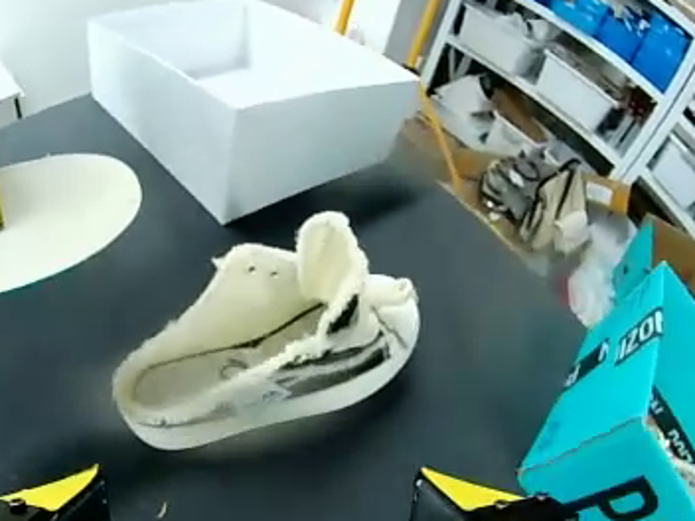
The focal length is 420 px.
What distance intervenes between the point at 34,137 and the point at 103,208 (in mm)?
408

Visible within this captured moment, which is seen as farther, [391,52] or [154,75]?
[391,52]

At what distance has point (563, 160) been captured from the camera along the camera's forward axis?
6.720ft

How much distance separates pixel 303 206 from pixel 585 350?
0.395 metres

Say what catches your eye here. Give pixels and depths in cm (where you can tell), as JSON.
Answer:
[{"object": "shoebox", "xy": [253, 89], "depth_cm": 64.7}, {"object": "shoe", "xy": [263, 348]}, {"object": "carton", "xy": [638, 419]}]

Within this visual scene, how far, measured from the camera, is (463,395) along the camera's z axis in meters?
0.380

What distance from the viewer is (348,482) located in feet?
0.953

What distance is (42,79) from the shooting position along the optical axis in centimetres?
107.3

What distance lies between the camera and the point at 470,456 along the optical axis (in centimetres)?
33.9

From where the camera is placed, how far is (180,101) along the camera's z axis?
377mm

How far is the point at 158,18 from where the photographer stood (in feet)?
1.750

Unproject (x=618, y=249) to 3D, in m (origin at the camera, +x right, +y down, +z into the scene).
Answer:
(1.364, -0.117, 1.763)

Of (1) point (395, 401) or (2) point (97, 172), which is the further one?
(1) point (395, 401)

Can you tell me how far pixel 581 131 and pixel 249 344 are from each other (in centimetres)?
208.1

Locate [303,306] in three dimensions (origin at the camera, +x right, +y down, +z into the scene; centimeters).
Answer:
(-3.7, 3.8, 34.4)

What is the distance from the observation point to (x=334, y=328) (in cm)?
25.9

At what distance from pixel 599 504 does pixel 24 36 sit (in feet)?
5.559
